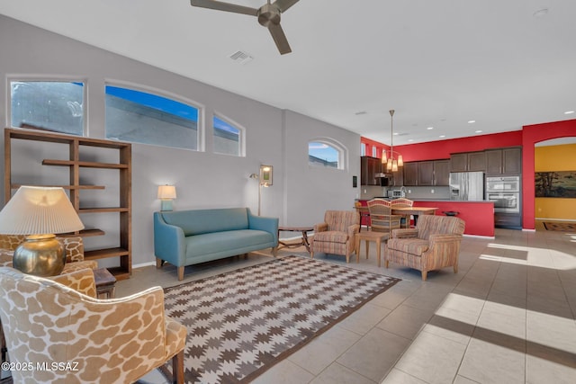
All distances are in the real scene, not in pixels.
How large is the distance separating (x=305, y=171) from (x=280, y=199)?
1.09 meters

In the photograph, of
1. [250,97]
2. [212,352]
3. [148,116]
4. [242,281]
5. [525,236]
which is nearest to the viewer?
[212,352]

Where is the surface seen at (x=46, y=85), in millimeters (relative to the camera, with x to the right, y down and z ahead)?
(-3112, -1368, 3340)

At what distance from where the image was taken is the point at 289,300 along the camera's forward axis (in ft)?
9.12

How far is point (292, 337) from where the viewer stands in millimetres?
2090

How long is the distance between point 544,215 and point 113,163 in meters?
14.1

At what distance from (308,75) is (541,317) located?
4206 millimetres

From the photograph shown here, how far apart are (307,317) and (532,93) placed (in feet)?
19.8

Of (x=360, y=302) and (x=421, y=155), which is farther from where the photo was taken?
(x=421, y=155)

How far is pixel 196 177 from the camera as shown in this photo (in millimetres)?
4637

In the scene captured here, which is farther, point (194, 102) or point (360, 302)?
point (194, 102)

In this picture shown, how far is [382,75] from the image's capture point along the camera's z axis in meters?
4.28

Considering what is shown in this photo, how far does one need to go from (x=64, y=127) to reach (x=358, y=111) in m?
5.59

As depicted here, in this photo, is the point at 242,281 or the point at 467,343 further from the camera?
the point at 242,281

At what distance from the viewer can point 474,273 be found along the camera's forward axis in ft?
12.2

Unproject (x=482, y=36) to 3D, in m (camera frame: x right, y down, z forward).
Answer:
(2.39, -1.91, 3.18)

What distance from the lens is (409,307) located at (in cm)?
266

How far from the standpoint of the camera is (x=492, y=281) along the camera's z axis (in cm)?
341

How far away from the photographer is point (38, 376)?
3.49 ft

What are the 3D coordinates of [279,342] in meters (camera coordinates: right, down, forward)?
(-0.07, 1.18, 2.03)

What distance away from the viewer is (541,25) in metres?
2.98

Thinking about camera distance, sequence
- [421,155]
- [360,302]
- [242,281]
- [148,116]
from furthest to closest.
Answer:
1. [421,155]
2. [148,116]
3. [242,281]
4. [360,302]

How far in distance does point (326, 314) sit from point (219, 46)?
139 inches
